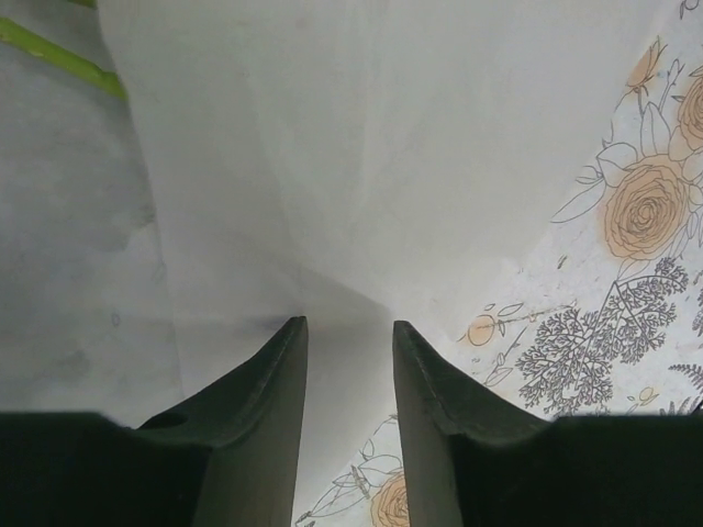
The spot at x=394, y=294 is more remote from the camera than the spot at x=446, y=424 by 8.6 centimeters.
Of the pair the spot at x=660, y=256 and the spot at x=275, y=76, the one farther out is the spot at x=660, y=256.
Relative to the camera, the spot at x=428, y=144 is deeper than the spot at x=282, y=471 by 3.8 centimeters.
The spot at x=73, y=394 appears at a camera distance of 14.0 centimeters.
